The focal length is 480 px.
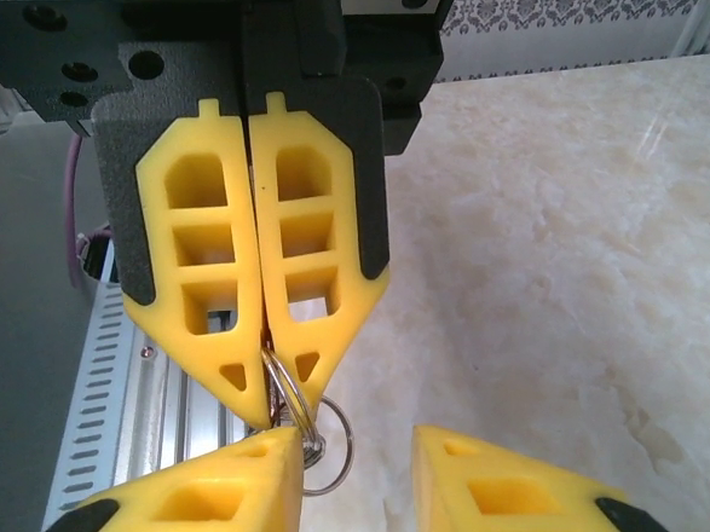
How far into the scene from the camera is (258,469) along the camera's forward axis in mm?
73

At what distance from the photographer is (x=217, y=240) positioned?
0.09m

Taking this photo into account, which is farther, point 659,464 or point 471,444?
point 659,464

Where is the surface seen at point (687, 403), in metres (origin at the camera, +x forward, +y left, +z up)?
(0.342, -0.242, -0.100)

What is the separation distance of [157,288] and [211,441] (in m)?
0.28

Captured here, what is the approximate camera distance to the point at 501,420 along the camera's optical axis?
0.34 meters

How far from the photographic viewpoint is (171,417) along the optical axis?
344mm

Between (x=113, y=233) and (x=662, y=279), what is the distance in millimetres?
460

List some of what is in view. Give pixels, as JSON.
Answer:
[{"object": "keyring", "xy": [286, 391]}]

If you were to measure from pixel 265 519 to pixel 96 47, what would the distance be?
0.09m

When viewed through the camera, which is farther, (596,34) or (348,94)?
(596,34)

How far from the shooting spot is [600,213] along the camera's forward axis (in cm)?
47.9

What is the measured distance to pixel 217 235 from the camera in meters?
0.09

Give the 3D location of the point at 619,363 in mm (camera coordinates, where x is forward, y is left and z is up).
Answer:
(365, -205, -75)

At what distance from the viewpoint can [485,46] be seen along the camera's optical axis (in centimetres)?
70.8

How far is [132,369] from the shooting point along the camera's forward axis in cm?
37.0

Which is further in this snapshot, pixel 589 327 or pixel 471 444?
pixel 589 327

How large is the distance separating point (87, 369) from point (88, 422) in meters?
0.05
